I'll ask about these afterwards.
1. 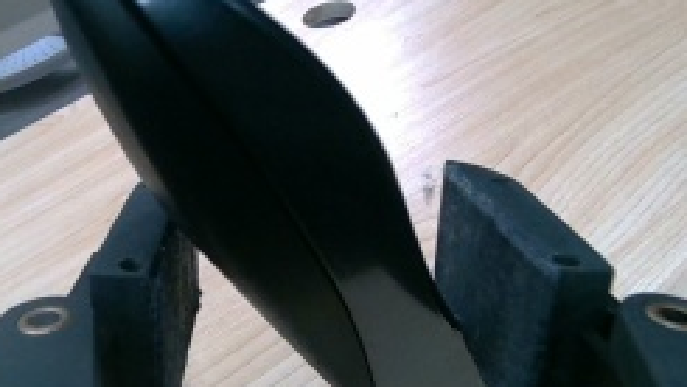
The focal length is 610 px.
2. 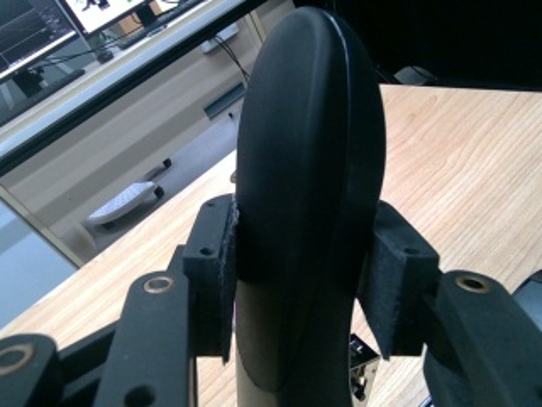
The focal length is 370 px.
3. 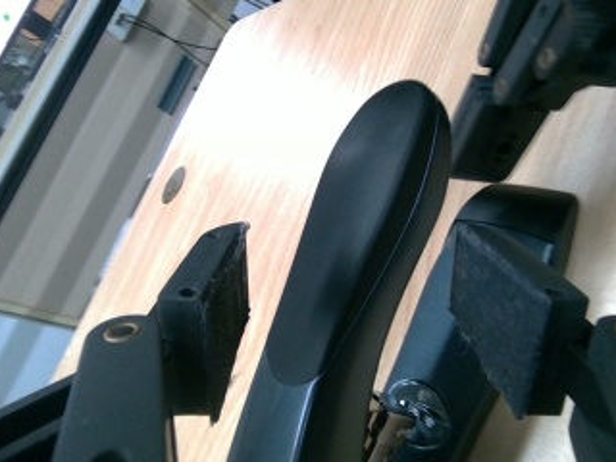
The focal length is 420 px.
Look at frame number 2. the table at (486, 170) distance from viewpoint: 352 millimeters.
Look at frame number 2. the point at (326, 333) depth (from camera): 87 millimeters.
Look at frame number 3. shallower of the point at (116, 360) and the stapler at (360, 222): The point at (116, 360).
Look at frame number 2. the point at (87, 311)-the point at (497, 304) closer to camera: The point at (497, 304).
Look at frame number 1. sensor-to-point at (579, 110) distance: 401 millimeters.
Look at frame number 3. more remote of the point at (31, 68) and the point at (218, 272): The point at (31, 68).
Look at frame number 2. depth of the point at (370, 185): 81 millimeters.
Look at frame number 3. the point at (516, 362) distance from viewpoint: 77 millimeters.
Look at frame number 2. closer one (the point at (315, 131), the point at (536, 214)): The point at (315, 131).
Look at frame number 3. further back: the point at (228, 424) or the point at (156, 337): The point at (228, 424).
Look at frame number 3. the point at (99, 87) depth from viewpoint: 1355 millimeters.
